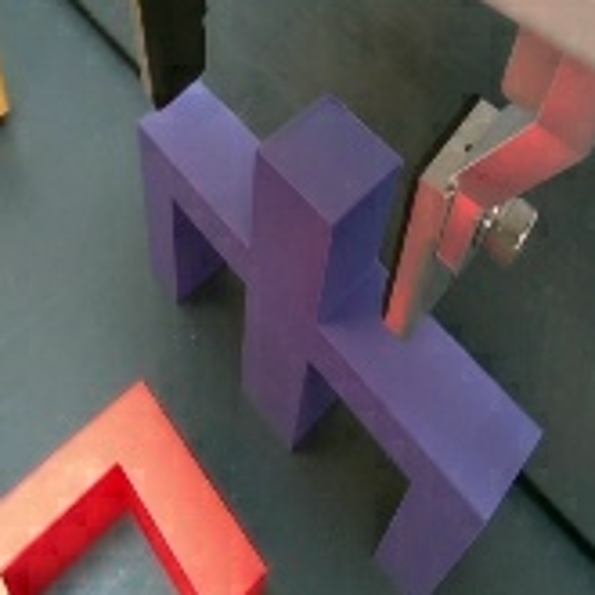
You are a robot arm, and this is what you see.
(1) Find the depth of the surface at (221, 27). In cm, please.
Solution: Around 29.1 centimeters
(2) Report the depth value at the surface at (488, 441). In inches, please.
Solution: Around 6.4 inches
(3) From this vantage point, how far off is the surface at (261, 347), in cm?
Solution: Around 20.8 centimeters
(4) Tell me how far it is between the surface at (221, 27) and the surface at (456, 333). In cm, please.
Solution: Around 16.6 centimeters
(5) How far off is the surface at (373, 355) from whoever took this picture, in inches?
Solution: Around 6.8 inches
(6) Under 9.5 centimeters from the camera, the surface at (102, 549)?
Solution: Nope
